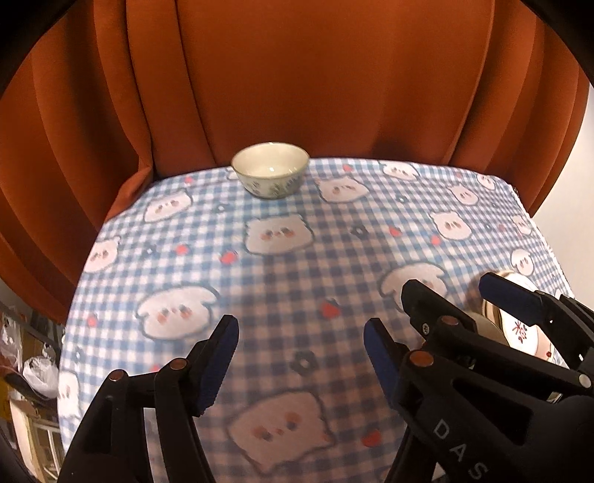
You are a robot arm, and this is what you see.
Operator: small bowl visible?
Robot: yes
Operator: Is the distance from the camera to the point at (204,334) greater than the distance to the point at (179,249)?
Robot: no
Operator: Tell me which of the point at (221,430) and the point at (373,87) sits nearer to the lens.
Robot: The point at (221,430) is closer to the camera.
